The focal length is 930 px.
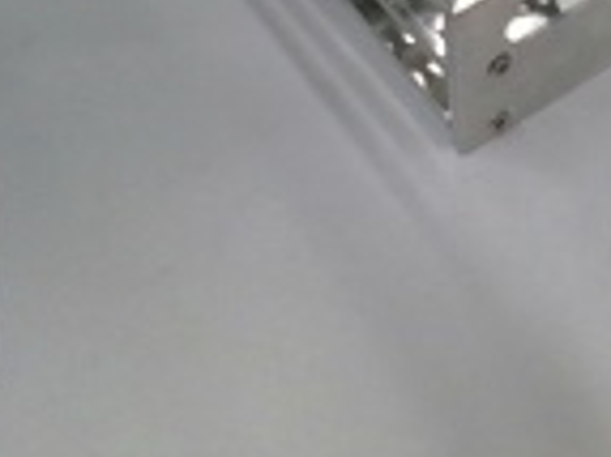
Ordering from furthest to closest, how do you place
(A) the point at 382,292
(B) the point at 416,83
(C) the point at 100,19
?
(C) the point at 100,19 → (B) the point at 416,83 → (A) the point at 382,292

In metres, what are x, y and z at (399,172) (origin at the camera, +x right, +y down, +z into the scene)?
(0.033, -0.020, 0.321)

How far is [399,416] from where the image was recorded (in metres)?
0.282

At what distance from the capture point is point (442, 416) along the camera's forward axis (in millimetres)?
279

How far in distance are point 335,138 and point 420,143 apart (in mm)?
31

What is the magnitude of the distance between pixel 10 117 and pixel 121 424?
13.7cm

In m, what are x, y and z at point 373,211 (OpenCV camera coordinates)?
(0.023, -0.006, 0.315)

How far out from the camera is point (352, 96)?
33.9 centimetres

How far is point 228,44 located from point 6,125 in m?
0.092

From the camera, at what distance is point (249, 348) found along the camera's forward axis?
30.1 cm

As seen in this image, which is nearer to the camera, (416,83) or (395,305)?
(395,305)

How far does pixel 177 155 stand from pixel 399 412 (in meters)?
0.125

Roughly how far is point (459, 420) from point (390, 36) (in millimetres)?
136

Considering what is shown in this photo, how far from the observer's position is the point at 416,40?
0.296m

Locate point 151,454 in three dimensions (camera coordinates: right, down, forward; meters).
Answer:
(-0.046, 0.067, 0.291)

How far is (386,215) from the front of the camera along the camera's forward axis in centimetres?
31.4

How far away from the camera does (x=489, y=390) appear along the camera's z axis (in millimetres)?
280

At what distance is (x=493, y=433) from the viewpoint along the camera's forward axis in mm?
274

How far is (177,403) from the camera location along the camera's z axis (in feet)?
0.975

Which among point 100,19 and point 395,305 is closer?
point 395,305

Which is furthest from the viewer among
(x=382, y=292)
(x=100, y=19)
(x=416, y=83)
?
(x=100, y=19)

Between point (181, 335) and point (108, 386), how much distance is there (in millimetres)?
27
